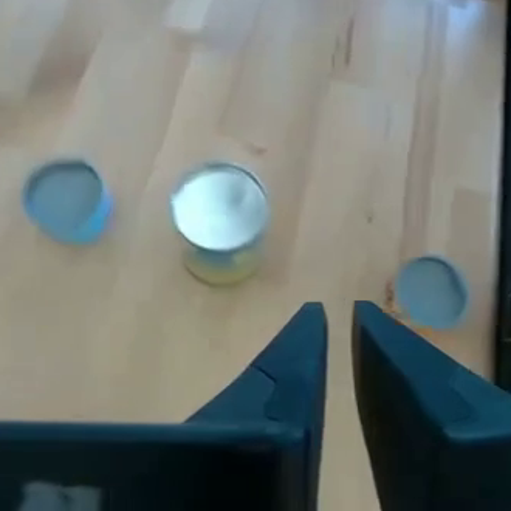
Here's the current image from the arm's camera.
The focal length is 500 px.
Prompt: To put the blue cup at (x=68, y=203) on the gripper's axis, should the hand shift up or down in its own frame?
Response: Down

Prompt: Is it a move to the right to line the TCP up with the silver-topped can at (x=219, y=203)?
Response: No

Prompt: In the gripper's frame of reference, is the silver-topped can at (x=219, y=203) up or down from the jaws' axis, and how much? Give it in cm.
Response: Down: 4.3 centimetres

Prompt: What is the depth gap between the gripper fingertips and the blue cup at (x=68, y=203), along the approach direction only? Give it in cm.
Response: 30.3 centimetres

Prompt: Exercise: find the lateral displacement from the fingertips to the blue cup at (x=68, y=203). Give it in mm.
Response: Left: 193 millimetres

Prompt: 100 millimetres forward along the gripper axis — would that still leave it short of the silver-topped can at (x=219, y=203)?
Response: Yes

